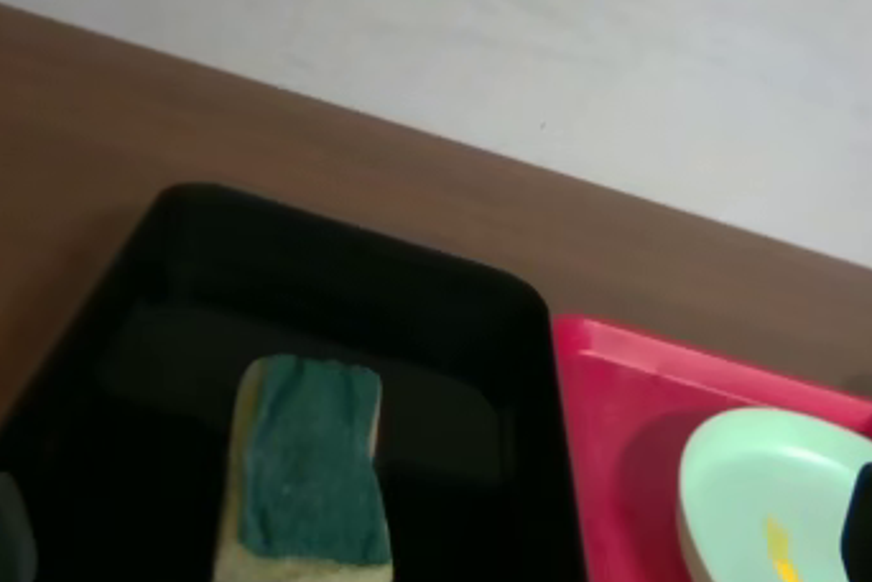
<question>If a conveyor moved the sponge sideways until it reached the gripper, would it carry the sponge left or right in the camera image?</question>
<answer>Right.</answer>
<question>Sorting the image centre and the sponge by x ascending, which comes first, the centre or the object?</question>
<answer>The object.</answer>
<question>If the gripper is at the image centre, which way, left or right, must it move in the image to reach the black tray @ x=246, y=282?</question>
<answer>Left.</answer>
